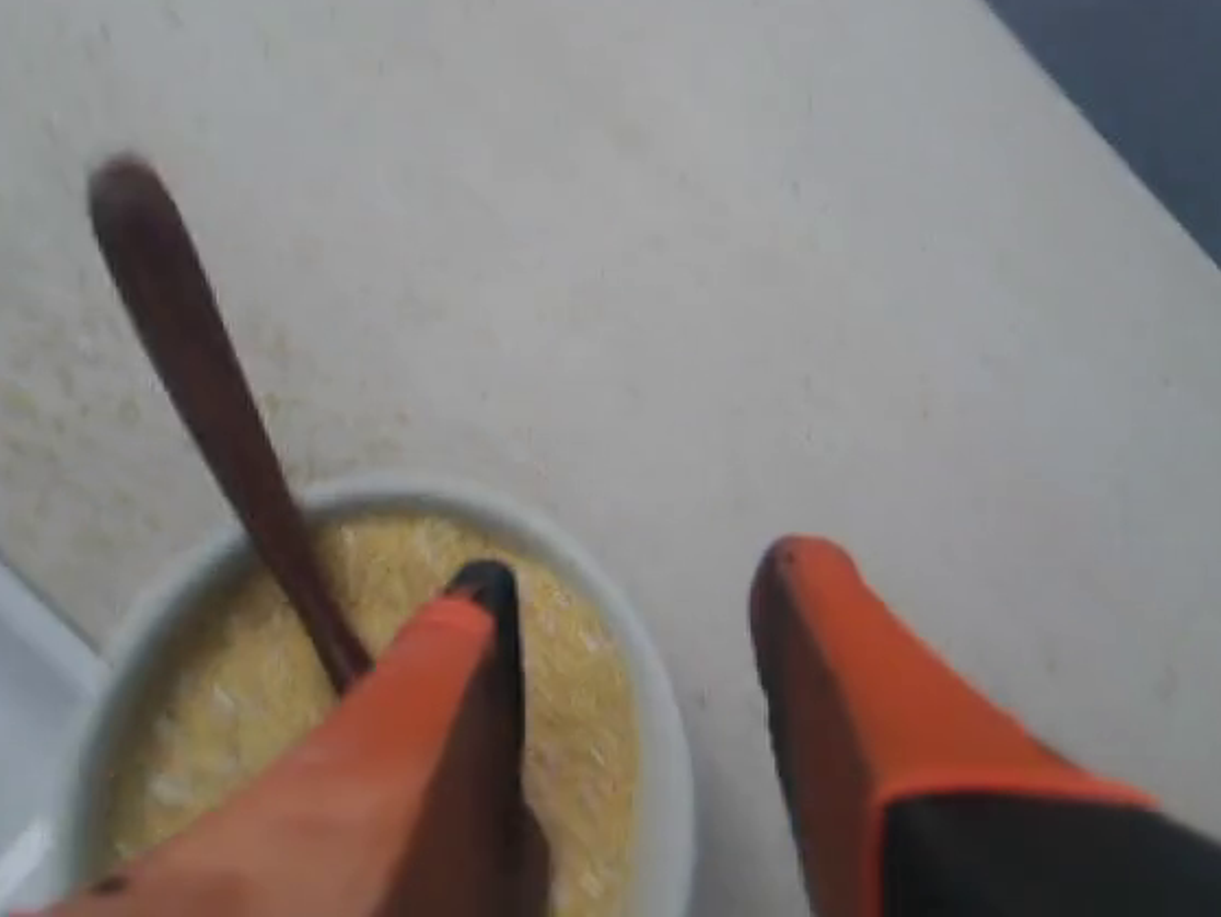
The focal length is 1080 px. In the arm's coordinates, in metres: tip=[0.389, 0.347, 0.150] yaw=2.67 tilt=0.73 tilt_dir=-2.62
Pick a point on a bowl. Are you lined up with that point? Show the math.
Bowl: pixel (666, 823)
Going straight down, the gripper lands at: (378, 624)
Offset right in the image: about 0.067 m
Offset up in the image: about -0.042 m
Image right, in the arm's axes = (cos(yaw), sin(yaw)) = (cos(2.67), sin(2.67)) = (-0.891, 0.454)
Image up, in the arm's axes = (-sin(yaw), cos(yaw)) = (-0.454, -0.891)
Move = offset right * image right + offset up * image up = 0.067 * (-0.891, 0.454) + (-0.042) * (-0.454, -0.891) = (-0.041, 0.068) m
Target = tip + move = (0.389, 0.347) + (-0.041, 0.068) = (0.348, 0.415) m
Length of the move = sqrt((-0.041)^2 + 0.068^2) = 0.079 m
Lined up (within 0.02 m)? 0.079 >= 0.02, so no
